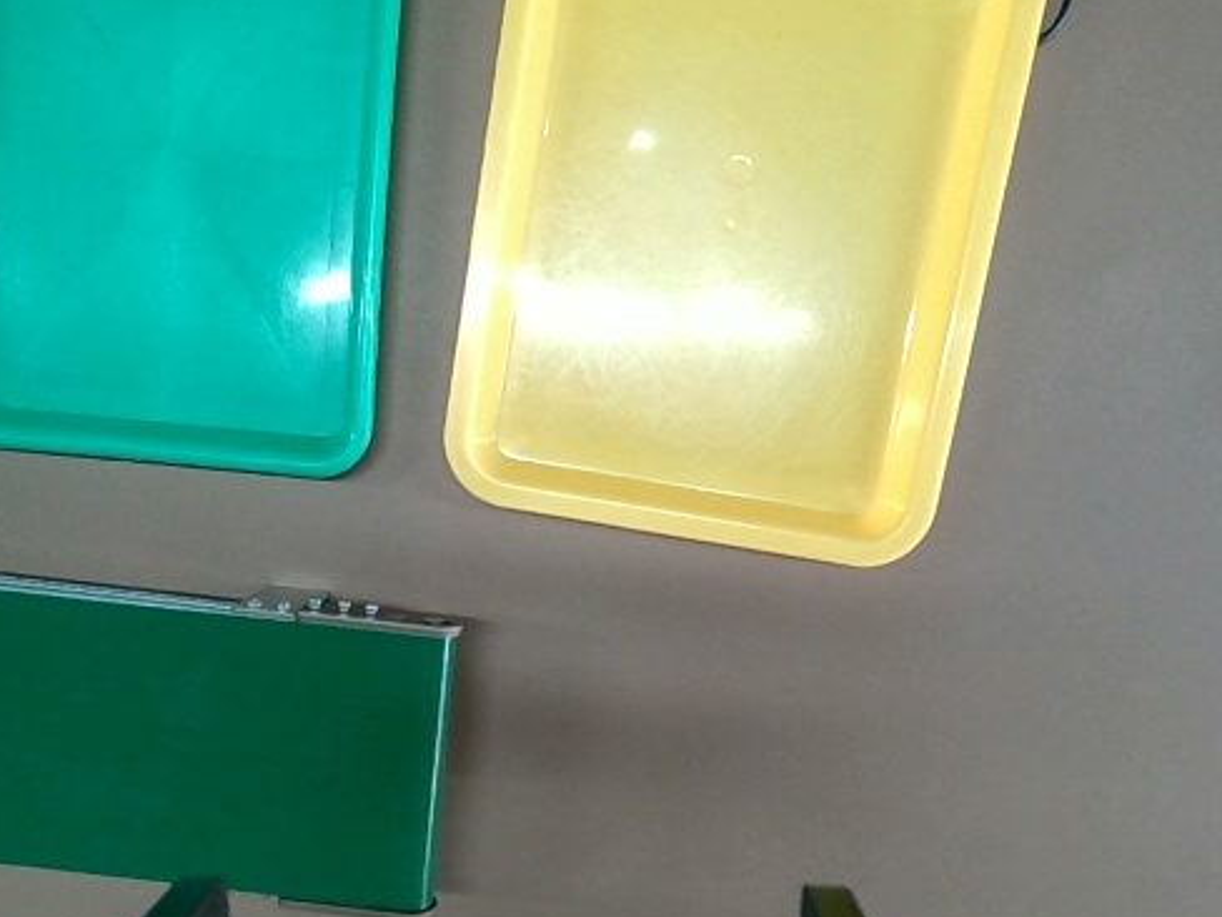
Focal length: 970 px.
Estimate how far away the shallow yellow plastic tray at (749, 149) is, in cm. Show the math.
Real span ≈ 26.1 cm
Opposite edges: (481, 187), (984, 263)
Apparent span = √((984 − 481)² + (263 − 187)²) = 509 px
Depth = focal length × real span / apparent span = 970 × 26.1 / 509 = 49.7 cm
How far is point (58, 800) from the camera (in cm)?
50.2
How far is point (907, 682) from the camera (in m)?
0.56
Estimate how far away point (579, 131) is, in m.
0.52
